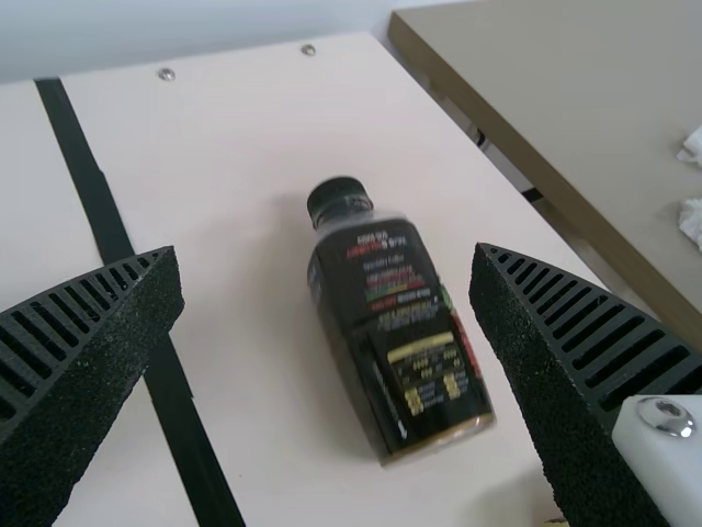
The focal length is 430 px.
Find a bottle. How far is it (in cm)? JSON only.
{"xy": [400, 348], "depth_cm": 20.1}
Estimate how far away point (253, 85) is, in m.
0.376
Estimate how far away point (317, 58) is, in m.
0.414
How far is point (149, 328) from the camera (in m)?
0.102
